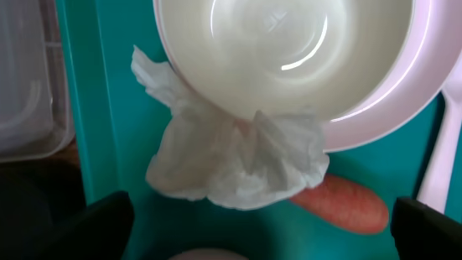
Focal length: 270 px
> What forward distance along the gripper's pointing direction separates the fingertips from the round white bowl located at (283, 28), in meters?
0.106
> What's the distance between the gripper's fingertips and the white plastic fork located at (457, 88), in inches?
6.2
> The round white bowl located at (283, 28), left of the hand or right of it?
right
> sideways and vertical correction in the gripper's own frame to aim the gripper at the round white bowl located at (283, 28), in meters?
right: 0.014, up: 0.043
